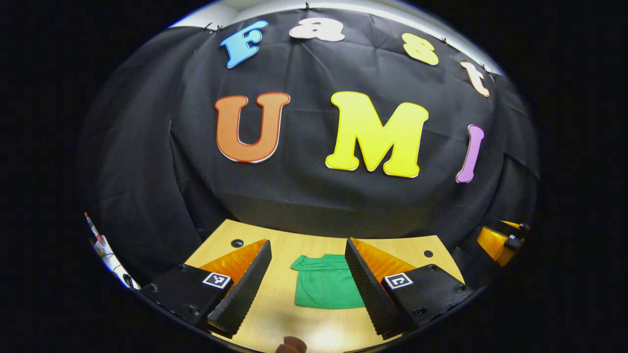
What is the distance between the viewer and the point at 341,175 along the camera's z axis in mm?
513

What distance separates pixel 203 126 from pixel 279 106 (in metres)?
0.333

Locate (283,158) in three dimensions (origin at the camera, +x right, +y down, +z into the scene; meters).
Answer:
(-0.099, -0.081, 0.517)

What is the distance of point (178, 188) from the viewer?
533 millimetres

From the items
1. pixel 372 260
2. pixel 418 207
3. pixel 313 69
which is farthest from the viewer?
pixel 418 207

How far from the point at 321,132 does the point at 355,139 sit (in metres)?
0.112

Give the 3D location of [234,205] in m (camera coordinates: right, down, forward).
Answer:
(-0.336, 0.126, 0.605)

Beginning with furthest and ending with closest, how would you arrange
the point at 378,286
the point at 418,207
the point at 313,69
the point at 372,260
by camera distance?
the point at 418,207 → the point at 313,69 → the point at 372,260 → the point at 378,286

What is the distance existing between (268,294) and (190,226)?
553 mm

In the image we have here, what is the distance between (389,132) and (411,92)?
8.06 inches

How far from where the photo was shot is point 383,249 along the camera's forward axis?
54.4 cm

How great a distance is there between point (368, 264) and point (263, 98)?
0.556 m

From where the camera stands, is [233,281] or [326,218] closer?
[233,281]

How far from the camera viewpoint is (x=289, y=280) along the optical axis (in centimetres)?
39.6

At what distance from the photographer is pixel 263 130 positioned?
0.486 metres

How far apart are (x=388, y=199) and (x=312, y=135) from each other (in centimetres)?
36.9

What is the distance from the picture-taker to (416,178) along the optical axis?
1.594 feet

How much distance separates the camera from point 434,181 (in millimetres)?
483

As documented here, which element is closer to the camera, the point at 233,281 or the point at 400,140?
the point at 233,281

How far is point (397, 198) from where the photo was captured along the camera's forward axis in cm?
51.1

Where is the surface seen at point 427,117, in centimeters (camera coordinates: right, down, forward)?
(40.7, -24.8, 40.8)

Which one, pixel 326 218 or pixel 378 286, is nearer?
pixel 378 286

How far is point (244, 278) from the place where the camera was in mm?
77
